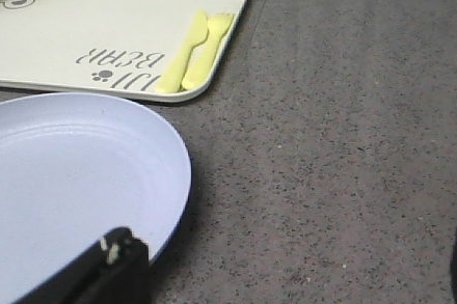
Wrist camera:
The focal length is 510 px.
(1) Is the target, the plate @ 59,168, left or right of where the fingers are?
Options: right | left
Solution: left
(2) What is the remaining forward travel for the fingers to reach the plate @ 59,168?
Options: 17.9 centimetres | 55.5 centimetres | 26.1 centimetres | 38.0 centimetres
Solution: 26.1 centimetres
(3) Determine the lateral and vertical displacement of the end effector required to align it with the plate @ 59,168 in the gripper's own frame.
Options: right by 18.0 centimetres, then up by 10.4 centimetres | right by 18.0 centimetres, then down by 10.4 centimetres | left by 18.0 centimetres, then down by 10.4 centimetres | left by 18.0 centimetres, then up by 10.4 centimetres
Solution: left by 18.0 centimetres, then down by 10.4 centimetres
